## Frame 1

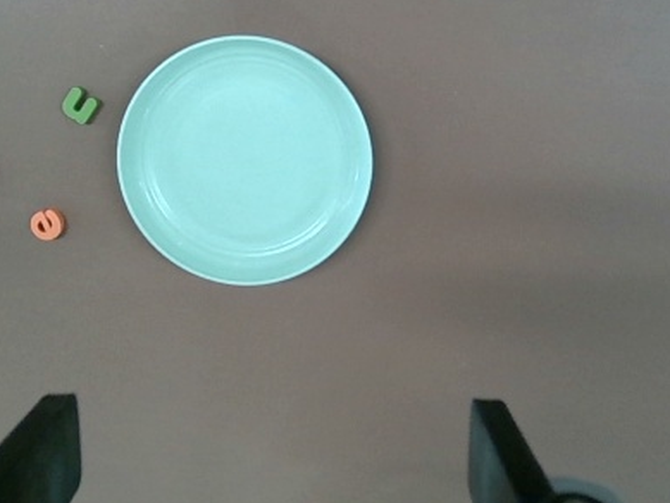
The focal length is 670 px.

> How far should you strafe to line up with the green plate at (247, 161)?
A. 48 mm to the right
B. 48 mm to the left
B
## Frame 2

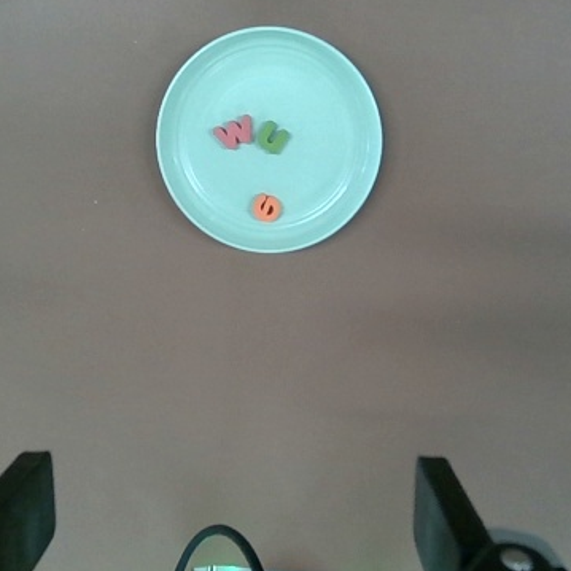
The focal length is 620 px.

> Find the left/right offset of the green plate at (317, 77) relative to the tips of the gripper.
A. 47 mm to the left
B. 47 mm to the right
B
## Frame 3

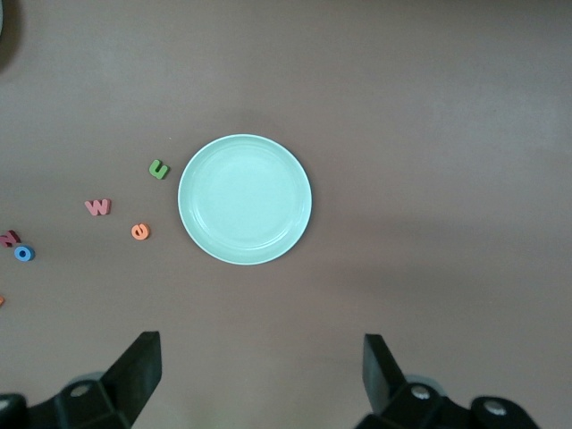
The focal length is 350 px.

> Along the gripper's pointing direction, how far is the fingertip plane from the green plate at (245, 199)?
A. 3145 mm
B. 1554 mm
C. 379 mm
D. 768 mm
C
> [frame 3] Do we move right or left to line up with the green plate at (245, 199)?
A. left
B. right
A
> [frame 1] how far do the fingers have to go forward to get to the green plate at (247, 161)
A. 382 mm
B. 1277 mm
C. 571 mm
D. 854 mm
A
